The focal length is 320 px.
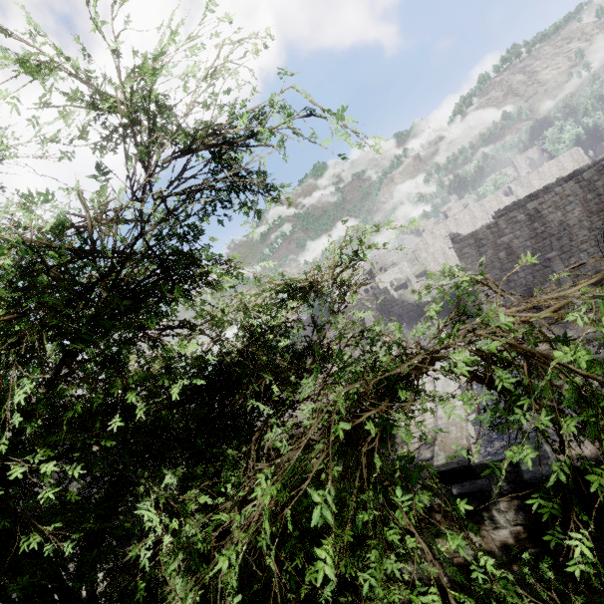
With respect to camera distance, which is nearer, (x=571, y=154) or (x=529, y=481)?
(x=529, y=481)

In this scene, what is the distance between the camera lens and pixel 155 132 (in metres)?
2.27

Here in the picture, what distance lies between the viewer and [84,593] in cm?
2067

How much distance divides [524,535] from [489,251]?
19988 mm

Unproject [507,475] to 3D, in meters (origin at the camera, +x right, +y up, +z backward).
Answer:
(3.08, -2.60, -4.74)

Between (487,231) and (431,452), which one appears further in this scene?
(487,231)

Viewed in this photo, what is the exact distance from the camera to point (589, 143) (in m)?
65.2

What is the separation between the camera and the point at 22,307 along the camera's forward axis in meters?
1.78

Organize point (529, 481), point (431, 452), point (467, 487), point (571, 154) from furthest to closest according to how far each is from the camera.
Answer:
point (571, 154) → point (431, 452) → point (467, 487) → point (529, 481)

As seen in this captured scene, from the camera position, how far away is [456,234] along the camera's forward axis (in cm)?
2281

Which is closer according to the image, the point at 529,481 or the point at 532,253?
the point at 529,481

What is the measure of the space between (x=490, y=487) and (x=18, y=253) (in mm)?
6466

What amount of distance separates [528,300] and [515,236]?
22.5m

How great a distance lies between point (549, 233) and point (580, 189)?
9.04 ft

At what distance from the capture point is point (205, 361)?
18.6 ft

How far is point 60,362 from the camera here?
2.68 meters

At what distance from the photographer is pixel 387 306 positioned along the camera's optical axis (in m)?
33.9

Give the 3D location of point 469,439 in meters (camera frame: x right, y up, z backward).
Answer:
(7.02, -5.73, -13.27)

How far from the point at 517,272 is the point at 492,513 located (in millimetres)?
20210

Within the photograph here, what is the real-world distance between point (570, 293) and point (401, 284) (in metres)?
81.0

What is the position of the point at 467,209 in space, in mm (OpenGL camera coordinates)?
(32935, 18281, -63496)

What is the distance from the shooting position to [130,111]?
195cm

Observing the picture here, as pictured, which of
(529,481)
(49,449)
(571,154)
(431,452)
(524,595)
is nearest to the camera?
(49,449)
